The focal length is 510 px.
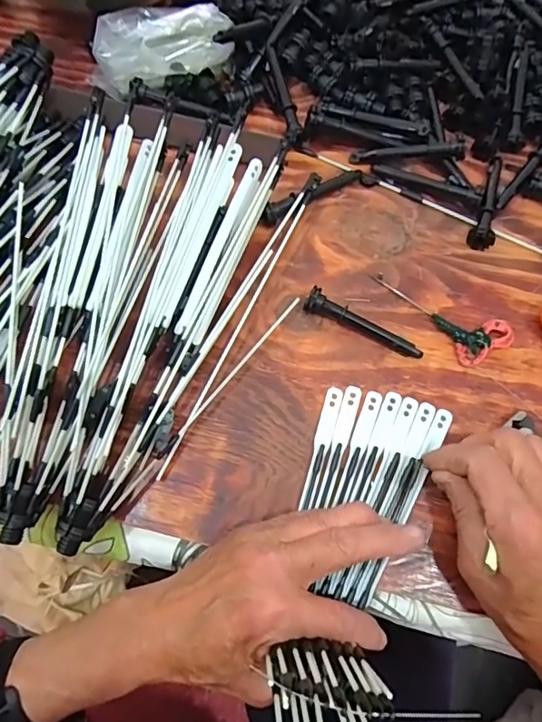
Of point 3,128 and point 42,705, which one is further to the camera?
point 3,128

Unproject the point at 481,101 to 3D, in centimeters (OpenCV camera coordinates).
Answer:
(18.4, -22.7, 43.8)

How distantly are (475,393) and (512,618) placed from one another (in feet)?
0.494

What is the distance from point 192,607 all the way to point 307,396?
0.513 feet

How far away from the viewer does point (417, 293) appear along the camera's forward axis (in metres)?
0.400

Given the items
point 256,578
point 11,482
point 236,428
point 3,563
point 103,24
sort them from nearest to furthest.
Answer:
point 256,578 < point 11,482 < point 236,428 < point 103,24 < point 3,563

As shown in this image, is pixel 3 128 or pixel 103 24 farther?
pixel 103 24

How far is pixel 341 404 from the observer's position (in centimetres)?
36.7

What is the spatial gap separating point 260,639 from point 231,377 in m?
0.172

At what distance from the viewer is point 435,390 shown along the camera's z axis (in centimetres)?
37.2

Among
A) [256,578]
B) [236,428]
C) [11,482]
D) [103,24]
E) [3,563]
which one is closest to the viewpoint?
[256,578]

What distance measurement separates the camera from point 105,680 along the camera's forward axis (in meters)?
0.288

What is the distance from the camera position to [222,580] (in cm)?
28.8

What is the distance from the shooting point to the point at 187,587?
0.300 metres

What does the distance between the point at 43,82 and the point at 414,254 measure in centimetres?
31.7

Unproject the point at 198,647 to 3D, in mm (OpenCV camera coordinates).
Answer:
(-40, 157, 281)

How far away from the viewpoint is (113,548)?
0.354 metres

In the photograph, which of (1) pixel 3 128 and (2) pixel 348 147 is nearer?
(1) pixel 3 128

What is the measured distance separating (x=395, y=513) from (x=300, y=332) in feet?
0.480

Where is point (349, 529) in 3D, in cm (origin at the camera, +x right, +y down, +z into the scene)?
(4.6, 9.9, 29.8)

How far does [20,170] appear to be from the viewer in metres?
0.388

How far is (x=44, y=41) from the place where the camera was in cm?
49.2

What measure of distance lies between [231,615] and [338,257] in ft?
0.896
